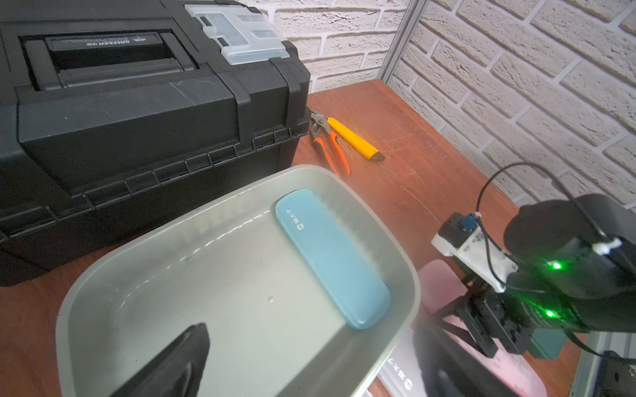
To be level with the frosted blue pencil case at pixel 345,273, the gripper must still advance 18.5 cm.
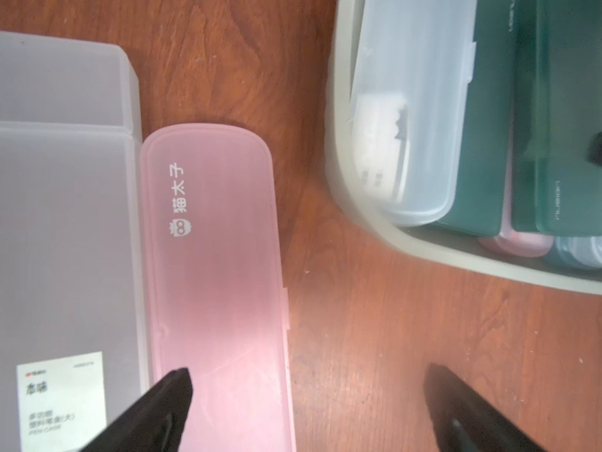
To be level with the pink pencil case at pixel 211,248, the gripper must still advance 6.6 cm.
